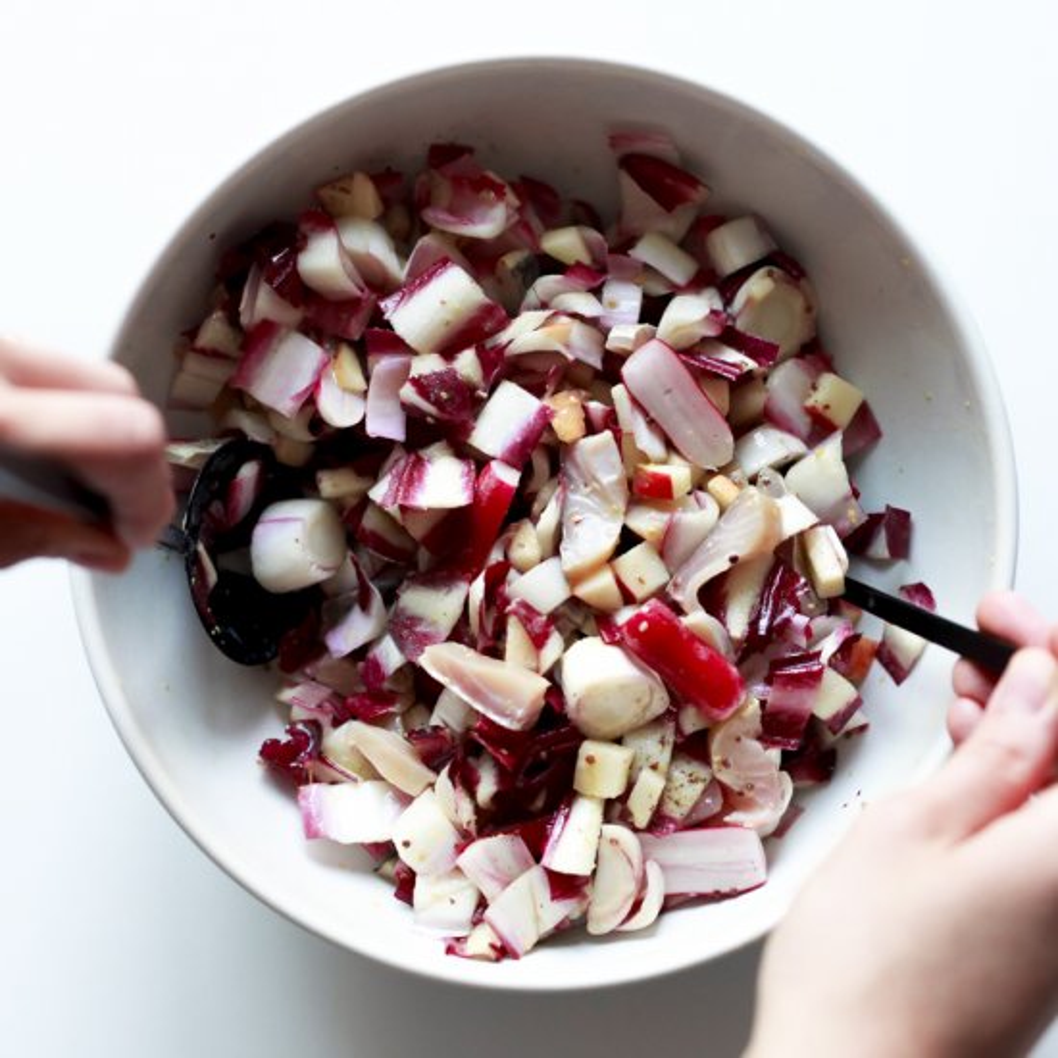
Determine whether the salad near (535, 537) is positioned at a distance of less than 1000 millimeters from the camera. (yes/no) Yes.
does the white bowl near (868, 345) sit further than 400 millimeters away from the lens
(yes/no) Yes.
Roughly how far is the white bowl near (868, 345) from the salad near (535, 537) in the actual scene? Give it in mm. 120
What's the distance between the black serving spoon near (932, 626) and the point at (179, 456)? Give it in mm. 227
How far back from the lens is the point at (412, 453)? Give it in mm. 620
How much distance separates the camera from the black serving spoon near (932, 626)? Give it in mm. 583
